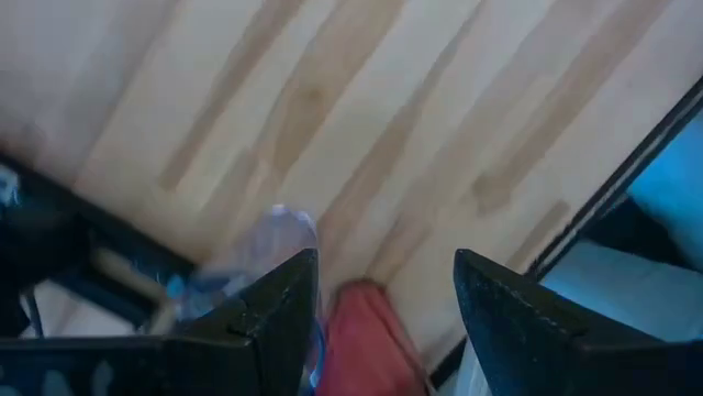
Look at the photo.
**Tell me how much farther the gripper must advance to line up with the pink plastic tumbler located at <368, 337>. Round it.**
10 cm

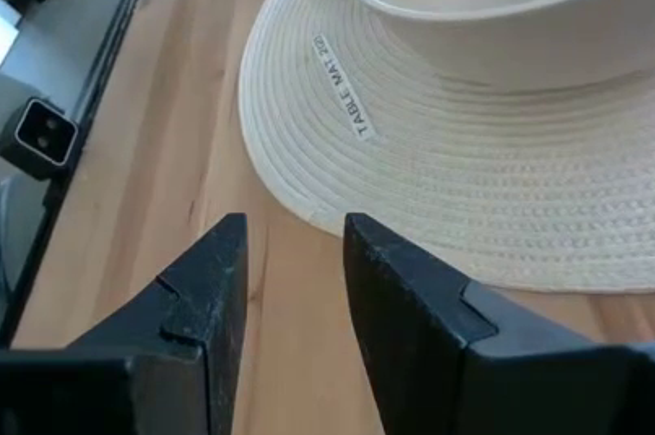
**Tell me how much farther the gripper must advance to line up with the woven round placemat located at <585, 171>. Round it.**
7 cm

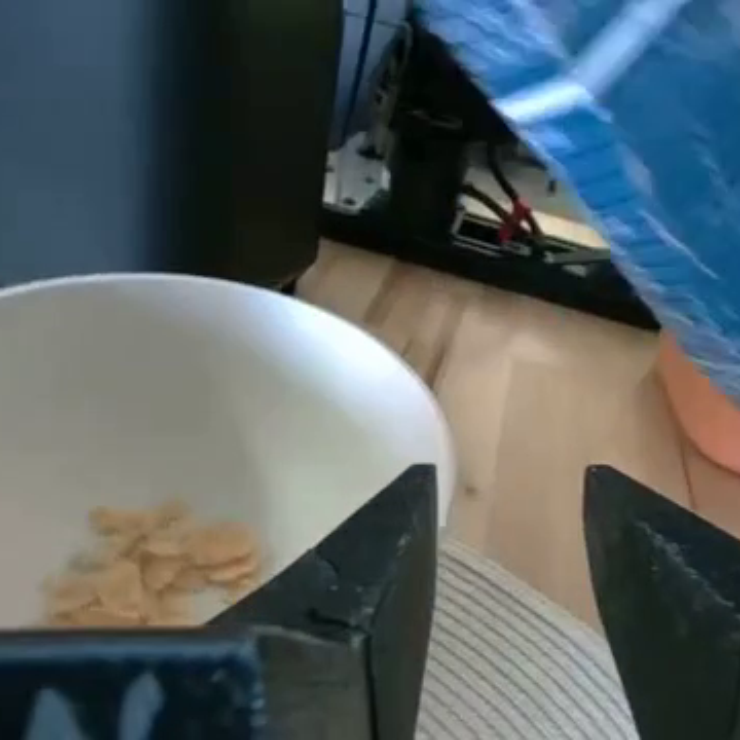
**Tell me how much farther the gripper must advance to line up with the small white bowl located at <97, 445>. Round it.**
6 cm

